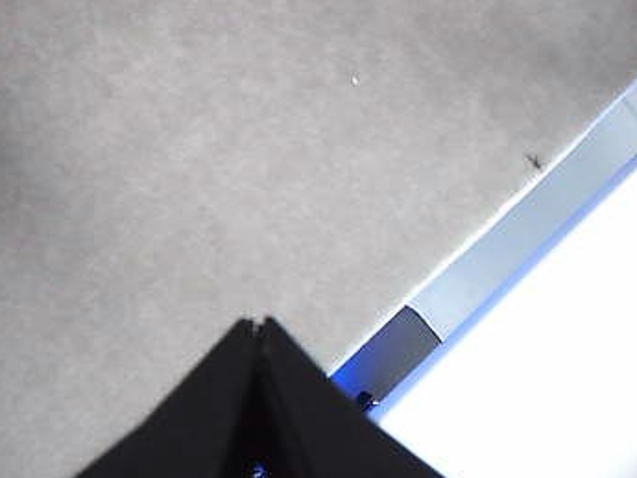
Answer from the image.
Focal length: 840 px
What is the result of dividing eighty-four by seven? The result is twelve.
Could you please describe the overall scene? The view shows a mottled grey surface bordered by a diagonal pale strip with bluish edges, beyond which lies a very bright white area. A dark, out-of-focus shape, likely part of the gripper, intrudes from the bottom. A few small specks lie on the otherwise bare surface.
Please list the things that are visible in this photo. A mottled grey surface, a pale strip with a dark section, a bright white area and a dark, blurry gripper are visible.
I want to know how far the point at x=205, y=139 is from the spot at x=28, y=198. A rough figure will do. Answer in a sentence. The Euclidean distance from the point at x=205, y=139 to the spot at x=28, y=198 measures 8 cm.
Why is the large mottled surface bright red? The large mottled surface is not red; it is grey.
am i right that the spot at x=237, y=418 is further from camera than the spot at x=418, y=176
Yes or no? No.
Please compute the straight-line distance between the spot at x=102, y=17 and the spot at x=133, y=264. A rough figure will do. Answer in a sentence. The spot at x=102, y=17 and the spot at x=133, y=264 are 11 cm apart.
